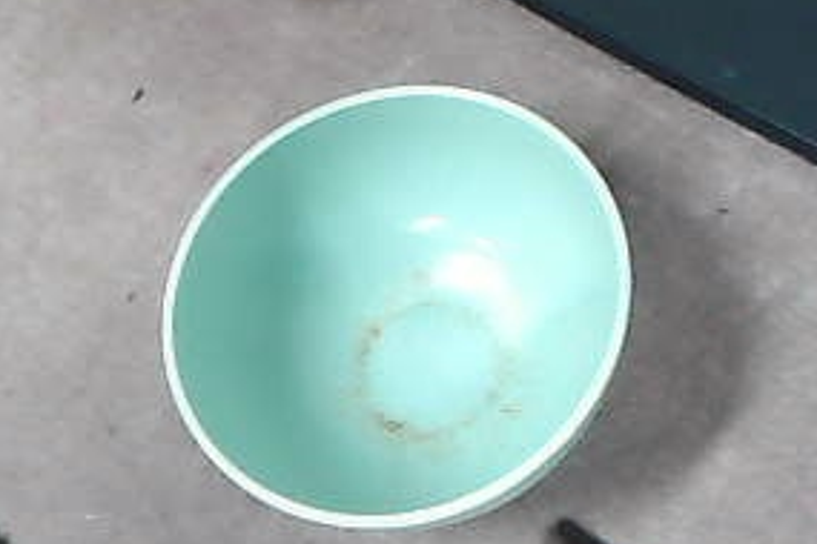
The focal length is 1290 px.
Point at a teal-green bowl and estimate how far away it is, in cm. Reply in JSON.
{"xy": [397, 304], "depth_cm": 38.1}
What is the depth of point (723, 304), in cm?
35.1
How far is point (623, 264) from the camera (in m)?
0.311
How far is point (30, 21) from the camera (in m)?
0.482
